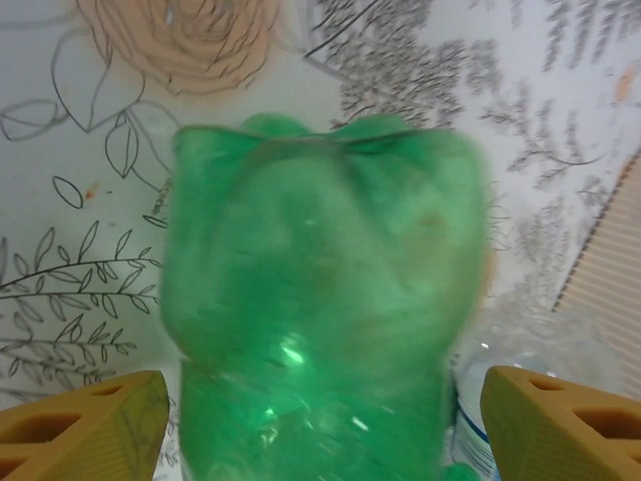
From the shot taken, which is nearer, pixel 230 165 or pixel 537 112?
pixel 230 165

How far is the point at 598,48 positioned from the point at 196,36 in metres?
0.18

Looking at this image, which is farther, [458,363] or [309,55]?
[458,363]

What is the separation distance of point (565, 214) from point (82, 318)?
0.22 meters

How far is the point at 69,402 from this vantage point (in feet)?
0.24

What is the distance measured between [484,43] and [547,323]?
0.11 m

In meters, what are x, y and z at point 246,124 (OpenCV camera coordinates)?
(-0.017, -0.028, 0.095)

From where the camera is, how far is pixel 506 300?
0.20 m

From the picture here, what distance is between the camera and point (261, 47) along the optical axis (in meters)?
0.09

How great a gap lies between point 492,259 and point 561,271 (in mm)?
79

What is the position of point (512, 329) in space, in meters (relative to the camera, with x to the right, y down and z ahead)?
(0.083, 0.037, 0.166)

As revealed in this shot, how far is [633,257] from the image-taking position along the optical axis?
211 millimetres

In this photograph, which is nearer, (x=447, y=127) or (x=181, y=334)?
(x=181, y=334)

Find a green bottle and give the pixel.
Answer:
(321, 300)

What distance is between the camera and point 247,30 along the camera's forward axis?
8.8 centimetres

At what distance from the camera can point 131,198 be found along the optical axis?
8.6 cm

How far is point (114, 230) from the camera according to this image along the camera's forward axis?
0.283 ft

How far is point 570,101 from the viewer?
172 mm
